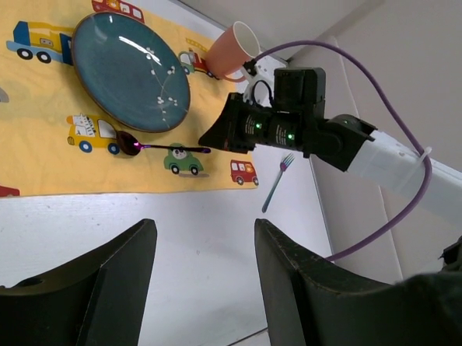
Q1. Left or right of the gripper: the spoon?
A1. left

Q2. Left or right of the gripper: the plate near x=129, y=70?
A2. left

